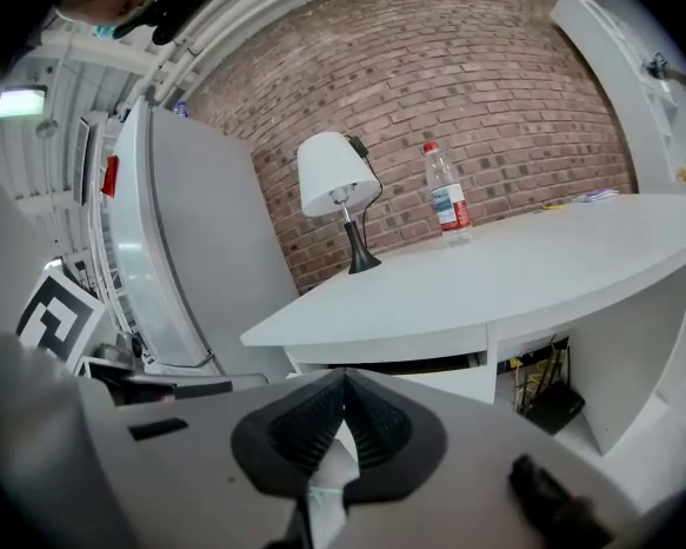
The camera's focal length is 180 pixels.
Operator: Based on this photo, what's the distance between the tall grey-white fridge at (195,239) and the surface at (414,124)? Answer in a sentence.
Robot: distance from the tall grey-white fridge at (195,239) to the surface at (414,124) is roughly 910 mm
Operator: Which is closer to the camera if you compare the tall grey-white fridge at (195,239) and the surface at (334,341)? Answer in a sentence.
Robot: Of the tall grey-white fridge at (195,239) and the surface at (334,341), the one in front from the camera's view is the surface at (334,341).
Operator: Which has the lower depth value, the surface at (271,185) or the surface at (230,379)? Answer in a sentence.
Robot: Between the surface at (271,185) and the surface at (230,379), the one that comes first in depth is the surface at (230,379).
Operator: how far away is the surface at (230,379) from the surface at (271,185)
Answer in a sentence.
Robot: The surface at (271,185) and the surface at (230,379) sit about 959 mm from each other.
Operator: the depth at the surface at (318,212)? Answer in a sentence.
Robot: Relative to the camera, the surface at (318,212) sits at a depth of 528 mm.
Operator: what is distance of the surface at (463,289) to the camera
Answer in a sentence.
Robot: In this image, the depth of the surface at (463,289) is roughly 166 mm.
